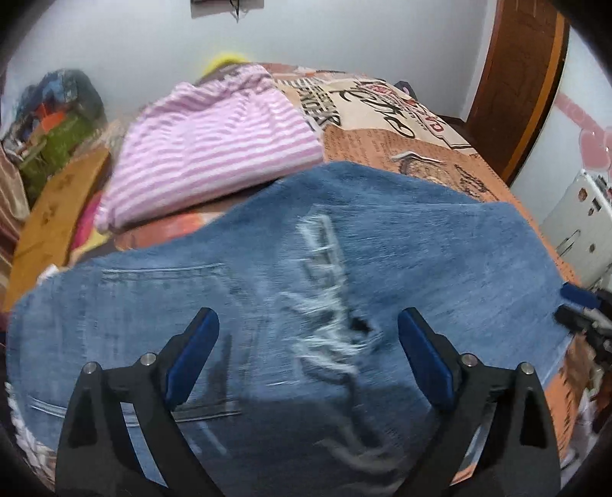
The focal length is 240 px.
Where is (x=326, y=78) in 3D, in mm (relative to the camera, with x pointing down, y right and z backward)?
(-488, 57, -550)

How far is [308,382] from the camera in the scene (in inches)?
4.20

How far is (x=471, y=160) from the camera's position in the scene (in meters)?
0.38

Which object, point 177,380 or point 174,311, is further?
point 174,311

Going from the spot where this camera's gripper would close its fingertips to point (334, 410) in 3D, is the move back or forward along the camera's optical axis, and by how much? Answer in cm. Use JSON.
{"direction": "back", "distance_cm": 3.5}

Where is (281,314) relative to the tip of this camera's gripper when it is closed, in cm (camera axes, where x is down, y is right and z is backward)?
(0.5, -1.5, -0.4)

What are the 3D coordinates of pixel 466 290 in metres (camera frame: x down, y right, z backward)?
(0.029, 0.105, -0.127)

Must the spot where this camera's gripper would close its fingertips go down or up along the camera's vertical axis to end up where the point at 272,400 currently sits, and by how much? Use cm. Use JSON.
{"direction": "down", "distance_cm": 4.7}

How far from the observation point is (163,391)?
54mm

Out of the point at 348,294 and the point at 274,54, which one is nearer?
the point at 348,294

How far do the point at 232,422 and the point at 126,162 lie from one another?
0.29 metres

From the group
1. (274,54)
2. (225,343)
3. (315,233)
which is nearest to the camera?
(225,343)

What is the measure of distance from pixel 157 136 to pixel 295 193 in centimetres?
21.4

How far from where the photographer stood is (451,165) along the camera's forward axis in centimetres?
34.6

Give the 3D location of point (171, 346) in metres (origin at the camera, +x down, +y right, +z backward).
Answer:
(0.038, -0.052, -0.073)

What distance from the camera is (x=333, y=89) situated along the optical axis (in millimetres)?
501

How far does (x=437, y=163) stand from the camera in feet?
1.08

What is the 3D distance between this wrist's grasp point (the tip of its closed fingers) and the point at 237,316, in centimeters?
4.6

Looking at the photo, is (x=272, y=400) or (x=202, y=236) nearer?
(x=272, y=400)

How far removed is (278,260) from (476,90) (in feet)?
8.28

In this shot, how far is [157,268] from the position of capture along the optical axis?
0.508ft

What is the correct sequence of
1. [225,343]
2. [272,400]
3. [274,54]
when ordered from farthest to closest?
[274,54], [225,343], [272,400]

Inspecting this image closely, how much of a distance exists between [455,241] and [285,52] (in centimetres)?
154.3

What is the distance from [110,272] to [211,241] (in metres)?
0.09

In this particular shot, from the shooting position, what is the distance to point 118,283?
137 millimetres

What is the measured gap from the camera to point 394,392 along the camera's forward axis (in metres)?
0.09

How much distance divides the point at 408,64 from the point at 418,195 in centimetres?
187.5
